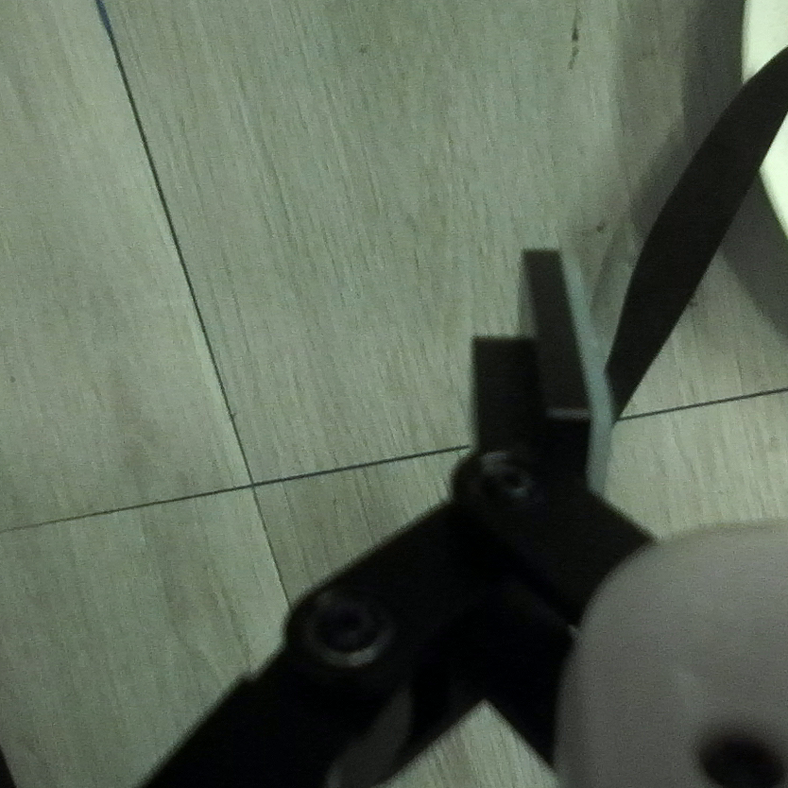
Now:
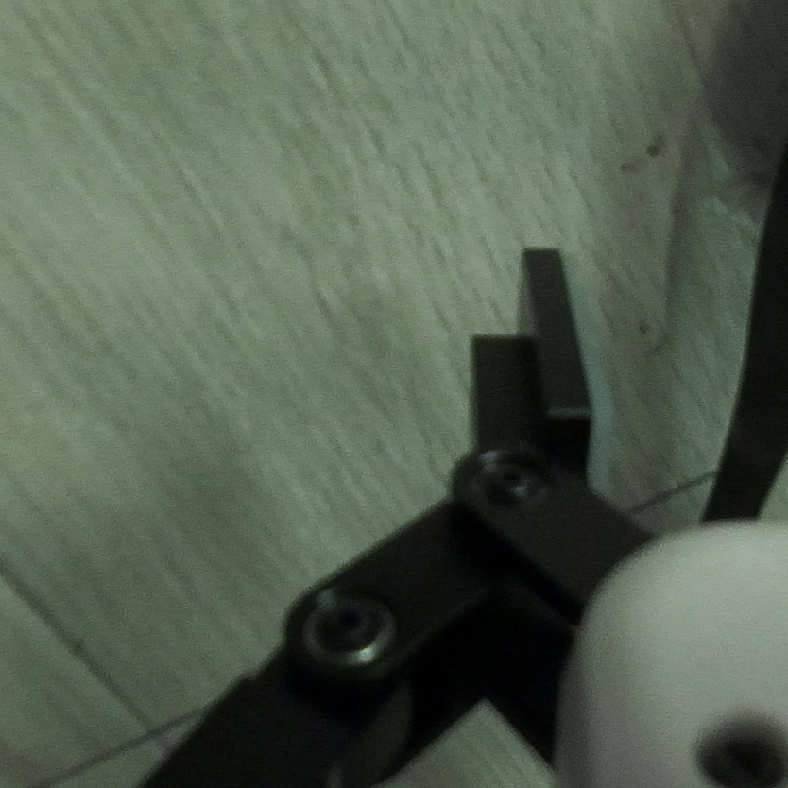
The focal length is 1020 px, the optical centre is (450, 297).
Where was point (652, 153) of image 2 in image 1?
[598, 230]
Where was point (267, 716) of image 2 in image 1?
on the gripper
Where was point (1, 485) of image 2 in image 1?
[228, 308]
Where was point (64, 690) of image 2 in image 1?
[214, 439]
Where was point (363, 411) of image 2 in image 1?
[419, 325]
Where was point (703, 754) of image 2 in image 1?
on the gripper
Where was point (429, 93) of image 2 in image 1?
[496, 169]
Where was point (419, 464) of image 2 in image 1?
[439, 364]
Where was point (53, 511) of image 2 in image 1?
[248, 331]
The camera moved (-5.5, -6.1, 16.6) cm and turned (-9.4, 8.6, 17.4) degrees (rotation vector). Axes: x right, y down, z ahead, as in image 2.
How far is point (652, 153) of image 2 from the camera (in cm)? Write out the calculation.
In image 1: (598, 230)
Lens distortion: small
With the camera's turn undone = (598, 230) rotated by (9.4, -8.6, -17.4) degrees = (395, 43)
Parallax in x = 395 - 652 = -257 px
Pixels from centre = 395 - 450 = -55 px
Depth = (focal length × move right - pixels from centre × move ahead) / parallax = (1020 × (-5.5) - (-55) × 16.6) / (-257) = (-5610 - (-913)) / (-257) = -4697 / (-257) = 18.3 cm
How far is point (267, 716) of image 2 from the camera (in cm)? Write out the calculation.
In image 1: it moves with the camera, so can't triangulate
Depth by eye ≈ 9.0 cm
